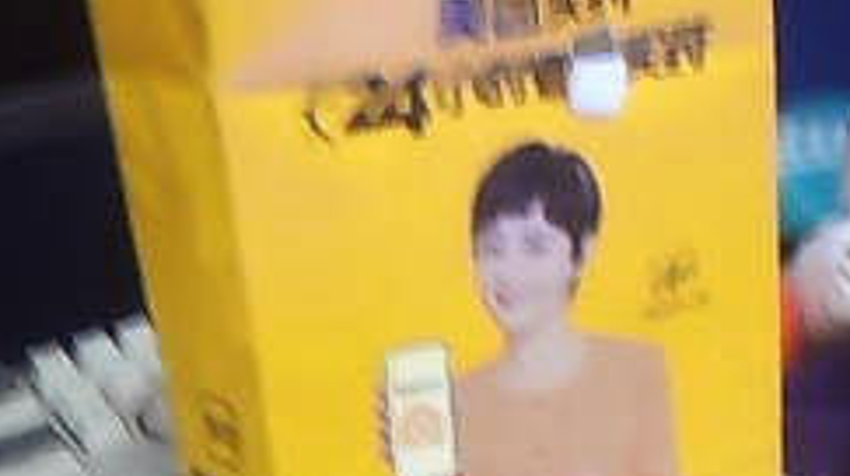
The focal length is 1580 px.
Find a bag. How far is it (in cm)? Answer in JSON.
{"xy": [435, 22], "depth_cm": 36.1}
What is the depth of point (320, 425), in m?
0.39
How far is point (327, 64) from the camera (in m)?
0.35
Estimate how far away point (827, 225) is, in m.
0.65
